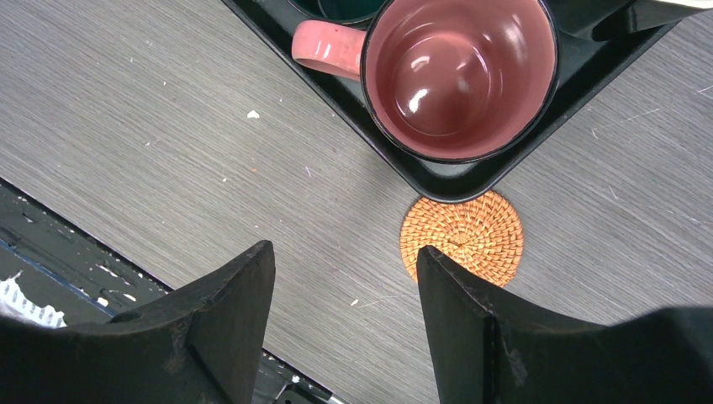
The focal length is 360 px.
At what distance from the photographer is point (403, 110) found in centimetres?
27.4

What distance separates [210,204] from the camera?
32.9cm

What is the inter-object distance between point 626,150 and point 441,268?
0.240 meters

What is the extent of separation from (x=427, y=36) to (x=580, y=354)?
0.837ft

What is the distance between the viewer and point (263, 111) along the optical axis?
301 millimetres

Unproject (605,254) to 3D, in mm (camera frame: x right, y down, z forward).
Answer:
(201, 38, 285)

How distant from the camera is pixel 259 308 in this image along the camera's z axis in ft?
0.409

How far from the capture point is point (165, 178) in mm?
330

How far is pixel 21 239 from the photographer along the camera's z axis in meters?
0.370

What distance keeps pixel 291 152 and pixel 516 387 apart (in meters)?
0.268

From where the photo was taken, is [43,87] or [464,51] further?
[43,87]

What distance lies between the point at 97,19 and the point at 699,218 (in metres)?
0.504

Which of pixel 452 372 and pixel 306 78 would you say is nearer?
pixel 452 372

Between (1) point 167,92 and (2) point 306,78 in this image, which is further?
(1) point 167,92

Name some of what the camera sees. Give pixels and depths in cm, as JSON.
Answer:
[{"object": "pink cup", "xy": [462, 71], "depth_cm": 26.5}]

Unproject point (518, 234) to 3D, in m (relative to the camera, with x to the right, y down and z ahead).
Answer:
(0.131, 0.022, 0.285)

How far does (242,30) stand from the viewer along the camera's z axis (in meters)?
0.288

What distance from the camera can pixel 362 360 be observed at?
343 mm
